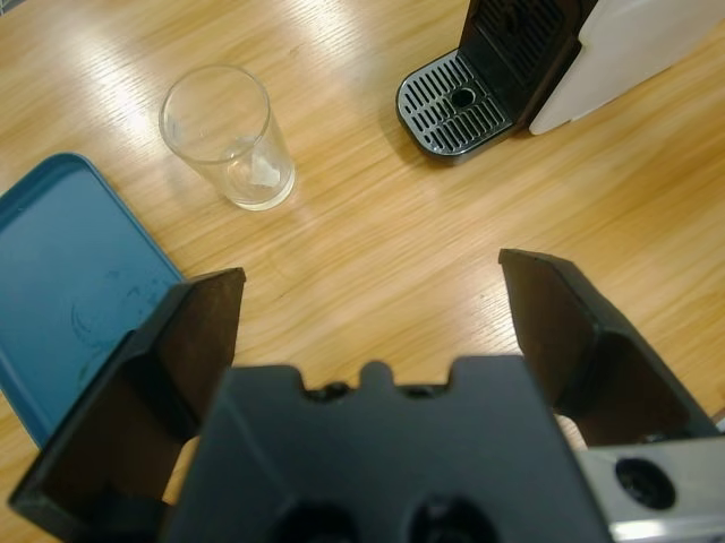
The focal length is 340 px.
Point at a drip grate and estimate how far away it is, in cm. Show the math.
Location: (451, 108)
Endpoints: (422, 67), (474, 147)
Span in pixels = √((474 - 422)² + (147 - 67)²) = 95 px
Physical span ≈ 7.9 cm
Depth = focal length · physical span / span in pixels = 340 · 7.9 / 95 = 28.3 cm
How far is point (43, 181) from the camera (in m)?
0.29
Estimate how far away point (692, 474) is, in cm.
4.6
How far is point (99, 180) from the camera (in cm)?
28.9
